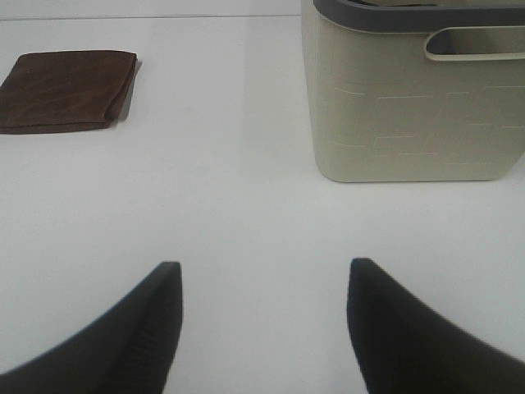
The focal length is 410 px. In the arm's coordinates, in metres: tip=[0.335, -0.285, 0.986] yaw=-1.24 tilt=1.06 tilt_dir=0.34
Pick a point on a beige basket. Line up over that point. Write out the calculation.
Beige basket: at (410, 107)
Where the gripper would land: below the image
Gap right in the image ≈ 0.133 m
Gap up in the image ≈ 0.231 m
Image right, in the arm's axes = (cos(yaw), sin(yaw)) = (cos(-1.24), sin(-1.24)) = (0.325, -0.946)
Image up, in the arm's axes = (-sin(yaw), cos(yaw)) = (0.946, 0.325)
Move = gap right × image right + gap up × image up = 0.133 × (0.325, -0.946) + 0.231 × (0.946, 0.325) = (0.262, -0.051) m
Target = tip + move = (0.335, -0.285) + (0.262, -0.051) = (0.597, -0.336) m
Length of the move = √(0.262² + (-0.051)²) = 0.267 m
Lined up before moving (within 0.02 m)? 0.267 ≥ 0.02, so no
